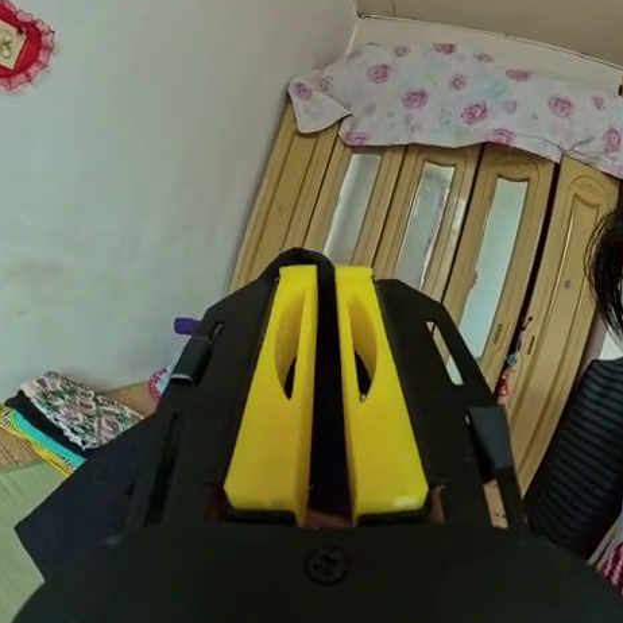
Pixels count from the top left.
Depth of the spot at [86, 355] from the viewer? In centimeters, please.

Roughly 174.3 centimeters.

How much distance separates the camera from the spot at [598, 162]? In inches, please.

The camera is 68.8 inches from the spot at [598, 162].

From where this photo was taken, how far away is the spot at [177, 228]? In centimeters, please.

About 210.1 centimeters from the camera.

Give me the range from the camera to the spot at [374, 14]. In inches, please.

121.8 inches or so.

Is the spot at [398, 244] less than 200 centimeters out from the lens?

no

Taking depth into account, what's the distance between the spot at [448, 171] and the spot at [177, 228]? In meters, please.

Estimated: 1.770 meters.

